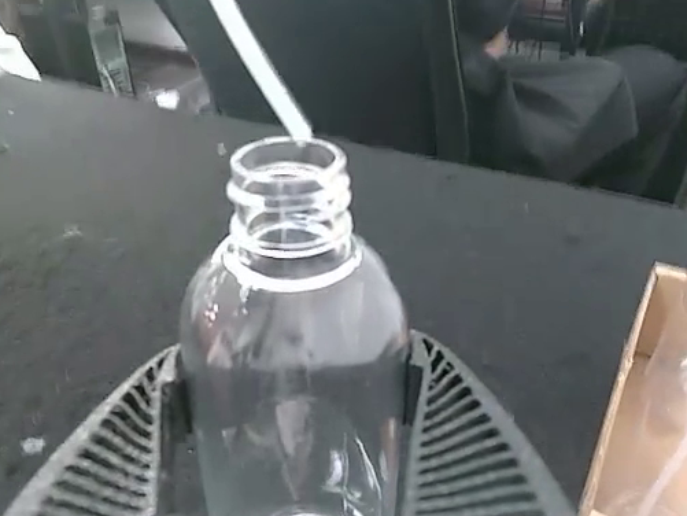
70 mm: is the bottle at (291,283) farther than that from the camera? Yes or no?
Yes.
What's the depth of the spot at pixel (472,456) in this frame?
9.8 cm.
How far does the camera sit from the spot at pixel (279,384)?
11.3 cm.
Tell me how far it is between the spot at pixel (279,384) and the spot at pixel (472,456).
3.5 cm.
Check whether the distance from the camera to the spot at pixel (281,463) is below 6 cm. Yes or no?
No.
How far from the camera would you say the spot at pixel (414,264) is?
40.3 cm.
